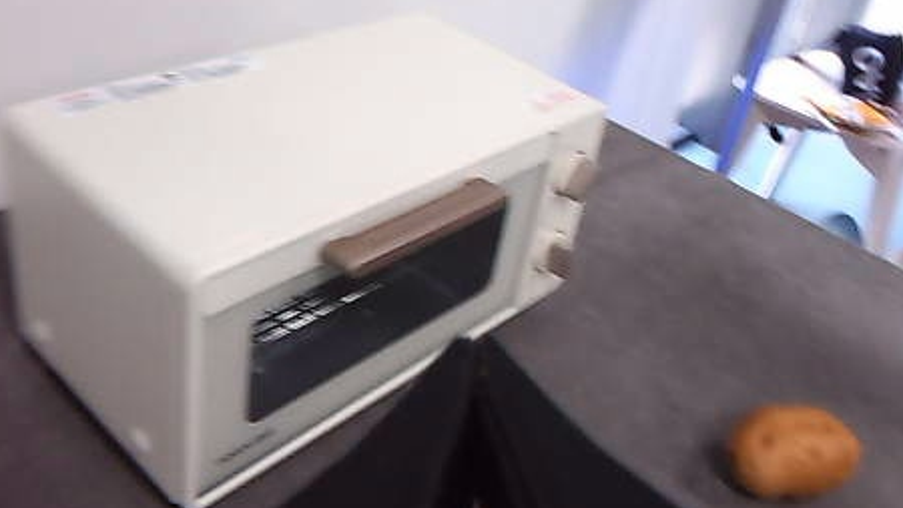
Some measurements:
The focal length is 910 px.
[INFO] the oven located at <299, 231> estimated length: 40 centimeters
